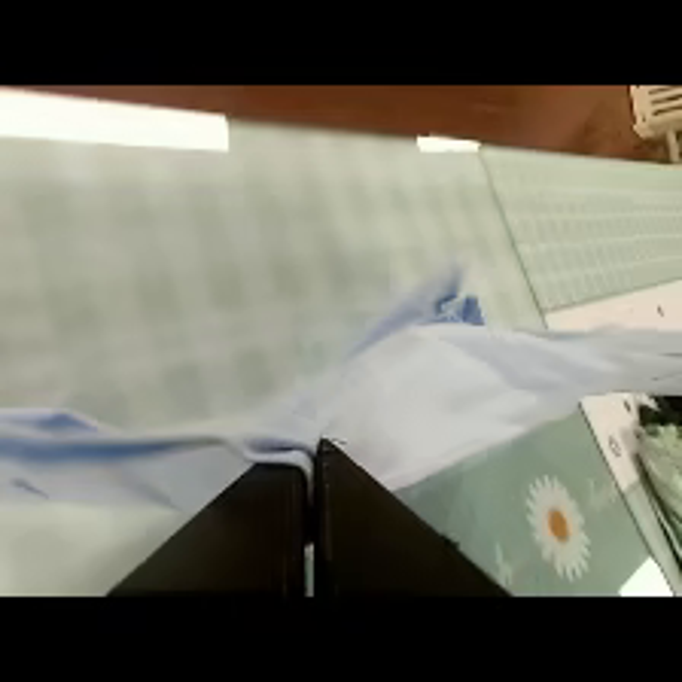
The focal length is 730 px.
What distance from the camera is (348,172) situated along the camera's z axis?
0.88 metres

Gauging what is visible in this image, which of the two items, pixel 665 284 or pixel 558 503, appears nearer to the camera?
pixel 558 503

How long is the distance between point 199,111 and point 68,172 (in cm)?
19.7

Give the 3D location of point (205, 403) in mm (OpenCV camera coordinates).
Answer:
(-97, 44, 635)

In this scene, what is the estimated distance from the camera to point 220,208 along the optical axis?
714 millimetres

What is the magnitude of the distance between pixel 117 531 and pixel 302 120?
1.736ft

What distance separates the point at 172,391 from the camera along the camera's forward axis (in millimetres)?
618

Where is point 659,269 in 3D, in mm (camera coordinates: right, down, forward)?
(658, -161, 1409)

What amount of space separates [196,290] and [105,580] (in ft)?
0.86

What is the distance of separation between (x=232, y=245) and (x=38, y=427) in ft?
0.87

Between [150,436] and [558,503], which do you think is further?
[558,503]

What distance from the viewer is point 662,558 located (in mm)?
1016

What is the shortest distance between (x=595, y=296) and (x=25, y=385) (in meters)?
0.94

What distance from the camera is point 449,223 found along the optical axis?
982 millimetres

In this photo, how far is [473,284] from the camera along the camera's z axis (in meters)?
0.97

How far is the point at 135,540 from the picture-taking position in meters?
0.56

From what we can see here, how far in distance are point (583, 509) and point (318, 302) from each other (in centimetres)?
46.3

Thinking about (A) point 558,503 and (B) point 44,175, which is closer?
(B) point 44,175

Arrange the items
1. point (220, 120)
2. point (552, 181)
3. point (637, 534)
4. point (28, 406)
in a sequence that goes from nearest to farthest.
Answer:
point (28, 406)
point (220, 120)
point (637, 534)
point (552, 181)

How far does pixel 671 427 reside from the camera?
1181mm

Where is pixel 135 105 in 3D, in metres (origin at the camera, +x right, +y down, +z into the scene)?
(-0.176, -0.240, 0.707)

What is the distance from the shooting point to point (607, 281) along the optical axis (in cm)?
123.9

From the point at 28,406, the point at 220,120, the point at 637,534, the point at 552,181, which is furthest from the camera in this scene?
the point at 552,181
